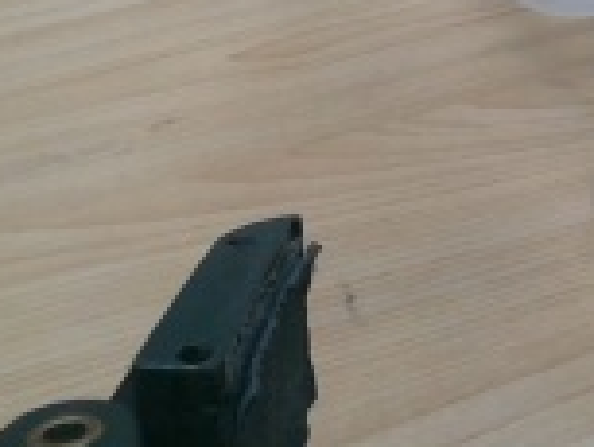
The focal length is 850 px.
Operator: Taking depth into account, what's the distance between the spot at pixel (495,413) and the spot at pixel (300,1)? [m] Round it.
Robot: They're about 0.19 meters apart.
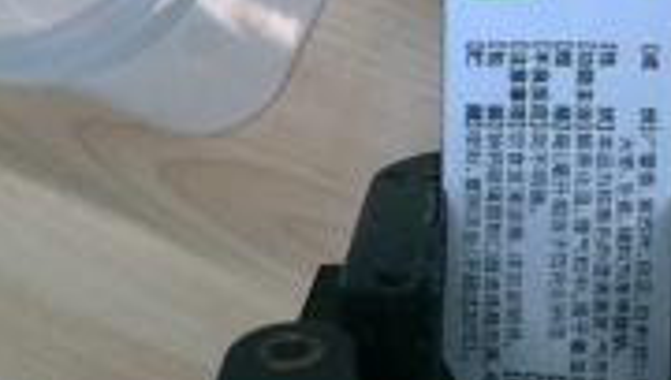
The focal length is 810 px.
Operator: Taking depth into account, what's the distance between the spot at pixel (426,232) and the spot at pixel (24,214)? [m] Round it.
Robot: They're about 0.19 meters apart.
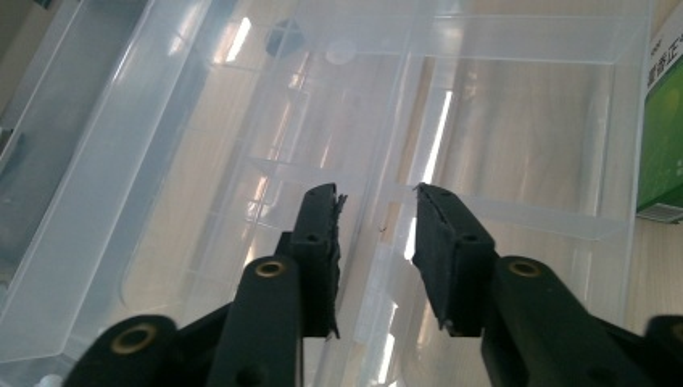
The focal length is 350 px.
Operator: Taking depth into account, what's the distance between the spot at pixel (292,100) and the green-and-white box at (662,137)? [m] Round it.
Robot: They're about 0.29 meters apart.
